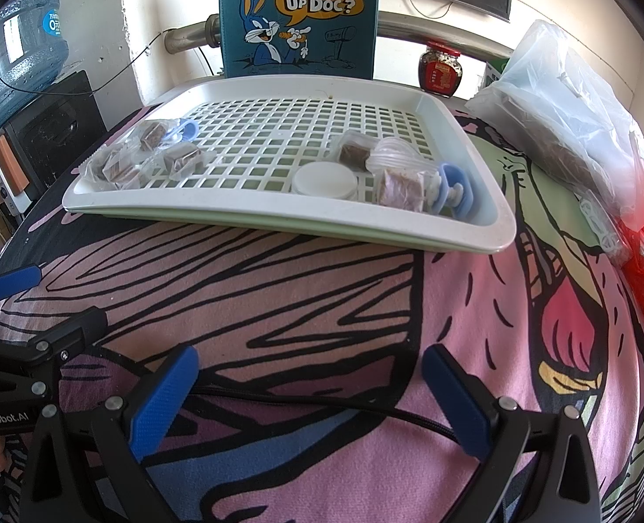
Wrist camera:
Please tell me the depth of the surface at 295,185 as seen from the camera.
0.148 meters
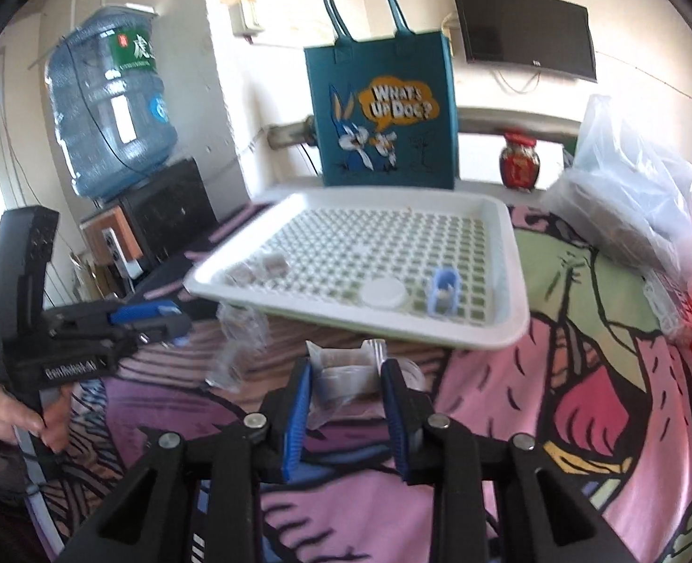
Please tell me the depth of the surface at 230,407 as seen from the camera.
0.184 meters
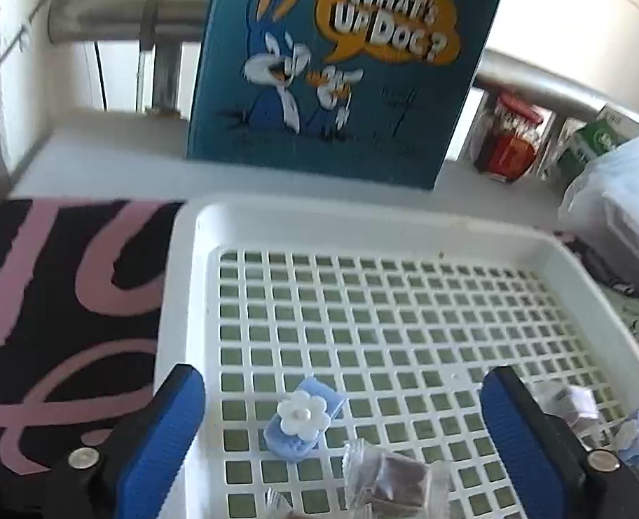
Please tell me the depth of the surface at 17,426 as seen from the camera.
0.159 meters
